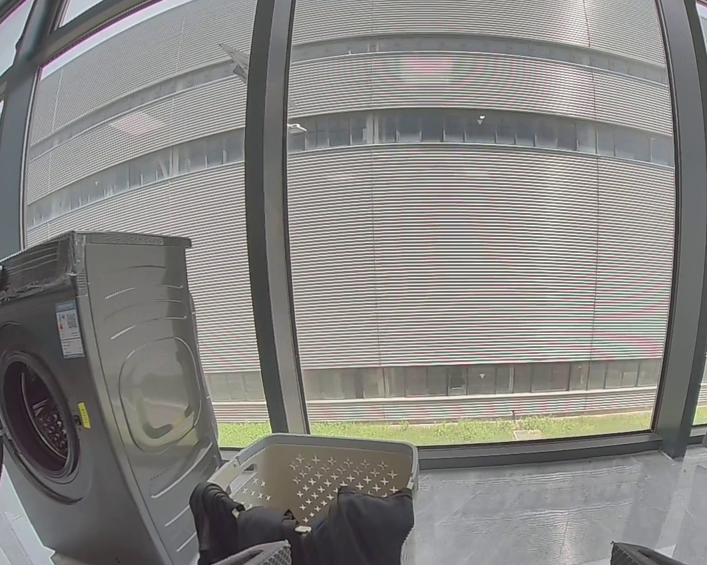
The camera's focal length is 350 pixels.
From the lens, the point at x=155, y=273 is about 85.2 cm away.
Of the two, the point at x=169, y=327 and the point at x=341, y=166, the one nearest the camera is the point at x=169, y=327.
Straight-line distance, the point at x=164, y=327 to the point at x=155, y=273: 13.4 cm.
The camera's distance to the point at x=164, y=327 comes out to 86.1 cm.
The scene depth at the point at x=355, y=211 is 117.0 cm.
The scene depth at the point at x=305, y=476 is 72.9 cm.
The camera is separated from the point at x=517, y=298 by 107.9 cm.
